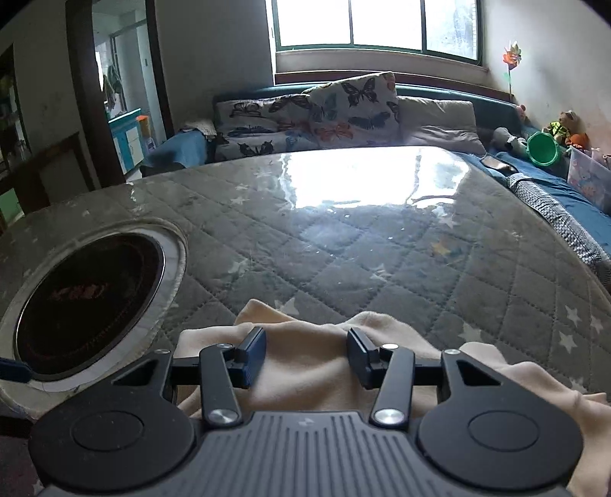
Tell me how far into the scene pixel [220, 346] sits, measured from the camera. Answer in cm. It's about 10.3 centimeters away.
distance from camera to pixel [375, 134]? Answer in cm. Maybe 156.6 centimeters.
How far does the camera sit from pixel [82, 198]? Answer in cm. That's 49.6 centimeters.
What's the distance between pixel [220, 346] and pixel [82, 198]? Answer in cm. Approximately 65.3 centimeters.
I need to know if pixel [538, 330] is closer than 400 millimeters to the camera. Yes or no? Yes
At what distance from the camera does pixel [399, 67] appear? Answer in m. It's about 1.976 meters away.
